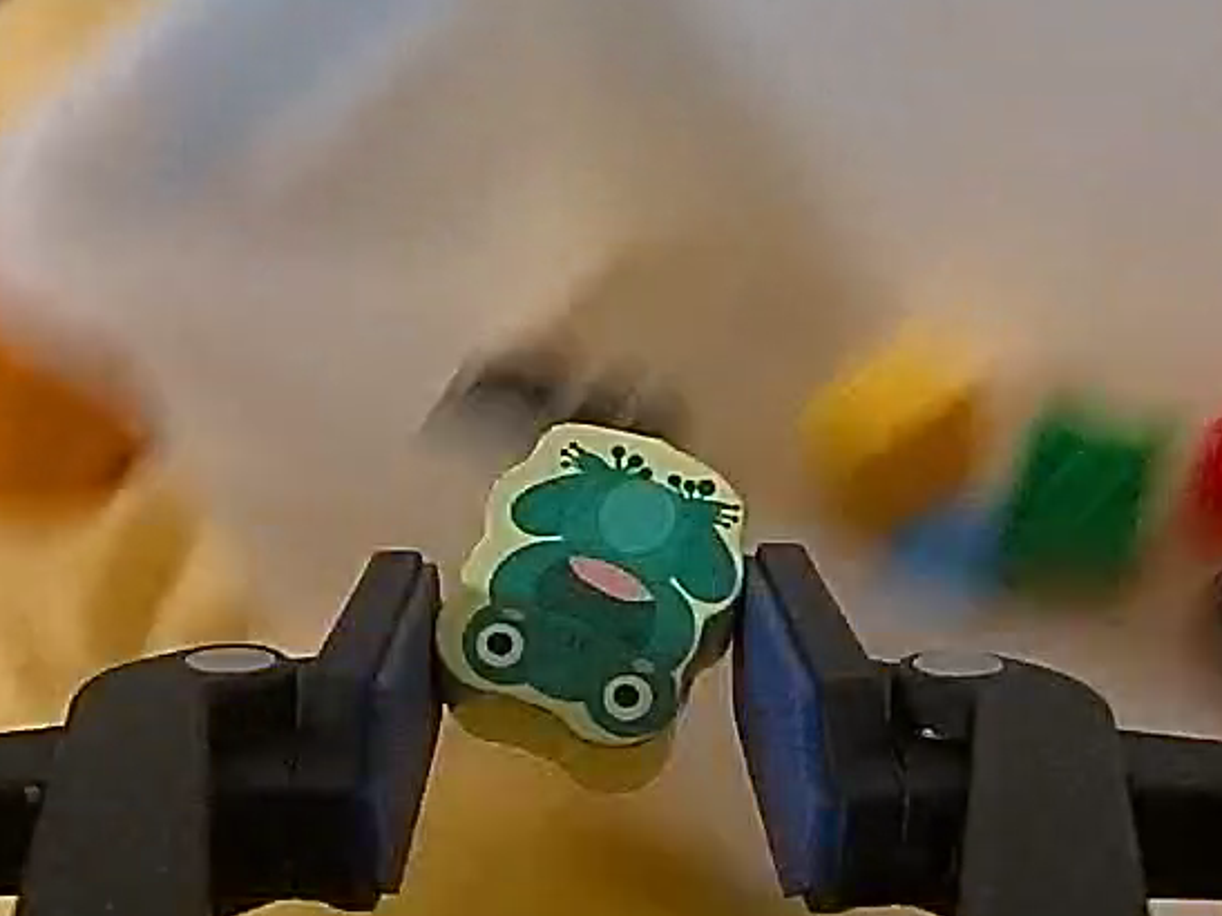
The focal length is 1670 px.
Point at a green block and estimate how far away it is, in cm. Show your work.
Pixel: (1082, 481)
Edges: (1055, 588), (1105, 416)
Size in pixels = sqrt((1105 - 1055)^2 + (588 - 416)^2) = 179 px
Physical size ≈ 4.0 cm
Depth = focal length * physical size / size in pixels = 1670 * 4.0 / 179 = 37.3 cm
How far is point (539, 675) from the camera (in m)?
0.126
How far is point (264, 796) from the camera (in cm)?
9.2
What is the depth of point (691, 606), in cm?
12.8
